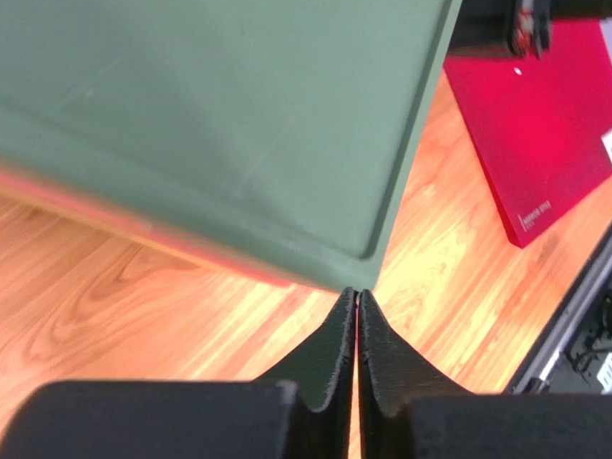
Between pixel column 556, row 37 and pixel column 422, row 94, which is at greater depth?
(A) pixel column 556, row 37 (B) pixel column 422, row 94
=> (A) pixel column 556, row 37
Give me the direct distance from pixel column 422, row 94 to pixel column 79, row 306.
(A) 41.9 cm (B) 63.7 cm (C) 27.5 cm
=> (C) 27.5 cm
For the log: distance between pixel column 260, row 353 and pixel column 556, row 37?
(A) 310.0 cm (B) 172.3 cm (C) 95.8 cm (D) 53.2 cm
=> (D) 53.2 cm
